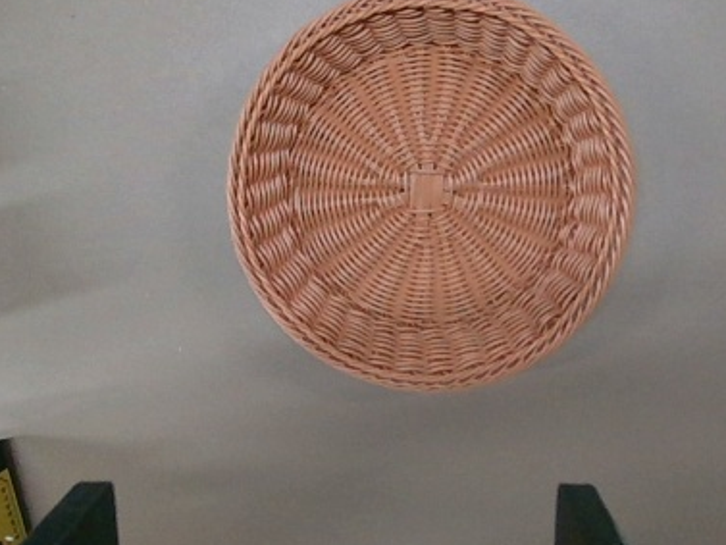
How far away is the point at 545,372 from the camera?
603mm

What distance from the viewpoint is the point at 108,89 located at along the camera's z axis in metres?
0.601

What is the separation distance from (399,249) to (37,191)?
0.988 ft

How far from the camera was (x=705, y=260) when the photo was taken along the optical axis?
57.5 cm

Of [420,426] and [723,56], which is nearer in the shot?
[723,56]

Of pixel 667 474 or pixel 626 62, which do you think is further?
pixel 667 474

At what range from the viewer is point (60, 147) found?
61.4cm

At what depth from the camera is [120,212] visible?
2.027 ft

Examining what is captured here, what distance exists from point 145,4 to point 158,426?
0.346 metres

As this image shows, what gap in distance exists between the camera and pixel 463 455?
24.52 inches

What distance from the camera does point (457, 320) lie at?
0.586 m

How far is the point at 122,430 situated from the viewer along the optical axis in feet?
2.134

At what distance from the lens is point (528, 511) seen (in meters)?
0.625

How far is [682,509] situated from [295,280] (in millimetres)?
372

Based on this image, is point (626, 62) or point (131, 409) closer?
point (626, 62)

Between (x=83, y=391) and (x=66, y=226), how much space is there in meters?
0.142

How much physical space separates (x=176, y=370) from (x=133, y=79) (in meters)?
0.240

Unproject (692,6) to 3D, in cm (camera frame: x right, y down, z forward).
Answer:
(24.8, -20.0, 54.5)

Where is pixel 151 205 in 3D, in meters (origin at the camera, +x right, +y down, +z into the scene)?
(-0.171, -0.055, 0.614)

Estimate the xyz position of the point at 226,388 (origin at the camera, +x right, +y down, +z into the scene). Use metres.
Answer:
(-0.114, 0.097, 0.634)

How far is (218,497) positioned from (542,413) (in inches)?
11.23
